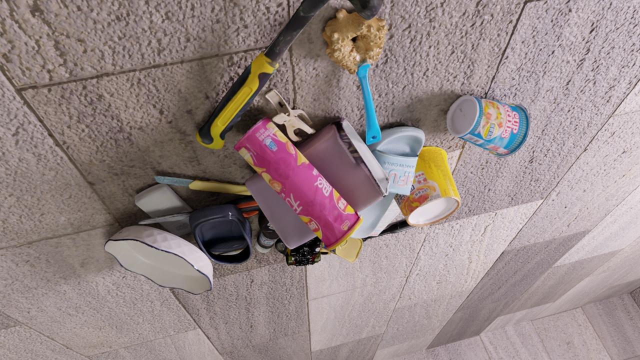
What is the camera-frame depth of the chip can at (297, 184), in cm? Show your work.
Opposite edges: (248, 130), (348, 238)
Actual span across the view ≈ 21.9 cm
Span in the image = √((348 - 248)² + (238 - 130)²) = 147 px
Focal length ≈ 460 px
Distance = focal length × actual span / span in the image = 460 × 21.9 / 147 = 68.5 cm
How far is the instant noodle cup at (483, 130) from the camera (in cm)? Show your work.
Opposite edges: (446, 118), (528, 134)
Actual span across the view ≈ 14.3 cm
Span in the image = √((528 - 446)² + (134 - 118)²) = 84 px
Distance = focal length × actual span / span in the image = 460 × 14.3 / 84 = 78.3 cm
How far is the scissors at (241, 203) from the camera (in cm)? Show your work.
Opposite edges: (140, 224), (253, 198)
Actual span across the view ≈ 20.4 cm
Span in the image = √((253 - 140)² + (224 - 198)²) = 116 px
Distance = focal length × actual span / span in the image = 460 × 20.4 / 116 = 80.9 cm
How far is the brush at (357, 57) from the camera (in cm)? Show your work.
Opposite edges: (374, 16), (366, 144)
Actual span across the view ≈ 18.2 cm
Span in the image = √((374 - 366)² + (144 - 16)²) = 128 px
Distance = focal length × actual span / span in the image = 460 × 18.2 / 128 = 65.4 cm
